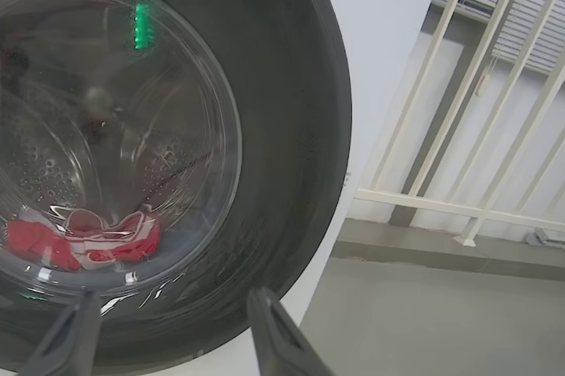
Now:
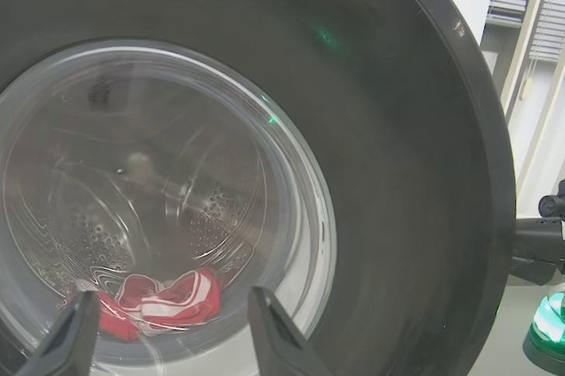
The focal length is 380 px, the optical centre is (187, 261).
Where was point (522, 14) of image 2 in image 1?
[492, 10]
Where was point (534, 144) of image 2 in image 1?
[480, 140]
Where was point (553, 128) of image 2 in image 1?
[500, 127]
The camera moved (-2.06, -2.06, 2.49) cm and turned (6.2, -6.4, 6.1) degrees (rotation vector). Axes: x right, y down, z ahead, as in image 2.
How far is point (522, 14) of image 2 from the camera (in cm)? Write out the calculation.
In image 1: (492, 10)
Lens distortion: too large to triangulate
Estimated depth ≈ 115.8 cm
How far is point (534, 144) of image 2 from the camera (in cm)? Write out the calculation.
In image 1: (480, 140)
Lens distortion: too large to triangulate
Estimated depth ≈ 135.5 cm
